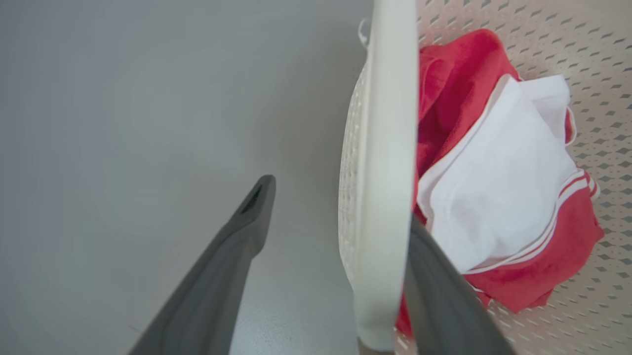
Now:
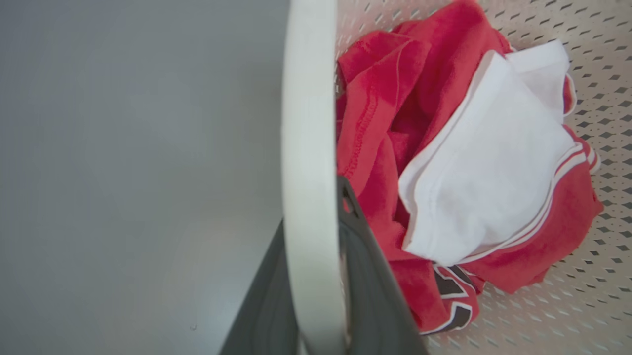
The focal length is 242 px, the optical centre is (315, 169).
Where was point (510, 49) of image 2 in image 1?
[519, 79]
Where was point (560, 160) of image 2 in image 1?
[564, 183]
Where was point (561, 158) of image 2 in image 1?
[565, 182]
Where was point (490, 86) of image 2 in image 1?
[504, 106]
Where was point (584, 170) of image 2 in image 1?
[586, 196]
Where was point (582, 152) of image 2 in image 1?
[584, 178]
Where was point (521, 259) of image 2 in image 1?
[527, 277]
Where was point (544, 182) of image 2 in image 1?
[549, 202]
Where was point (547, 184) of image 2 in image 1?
[552, 204]
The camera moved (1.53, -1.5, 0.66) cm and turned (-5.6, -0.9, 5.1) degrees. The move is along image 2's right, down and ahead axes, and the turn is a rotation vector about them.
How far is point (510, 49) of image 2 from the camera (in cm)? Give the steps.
Same point in image 1: (519, 79)
Lens distortion: too large to triangulate
Estimated depth ≈ 14.8 cm
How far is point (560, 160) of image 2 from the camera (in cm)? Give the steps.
Same point in image 1: (564, 183)
Lens distortion: too large to triangulate
Estimated depth ≈ 15.0 cm
